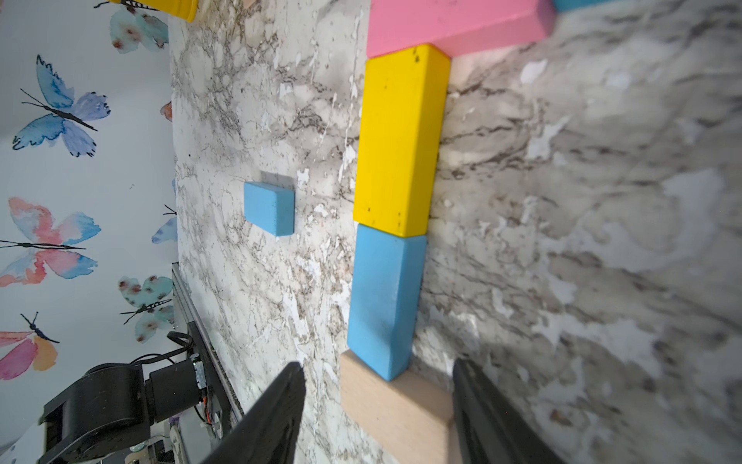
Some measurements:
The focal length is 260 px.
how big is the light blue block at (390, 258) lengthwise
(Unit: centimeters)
5.7 centimetres.

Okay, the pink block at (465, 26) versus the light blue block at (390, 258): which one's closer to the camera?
The pink block.

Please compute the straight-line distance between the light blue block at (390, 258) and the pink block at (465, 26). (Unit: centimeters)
7.3 centimetres.

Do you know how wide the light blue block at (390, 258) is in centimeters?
3.0 centimetres.

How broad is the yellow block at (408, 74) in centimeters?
3.1 centimetres.

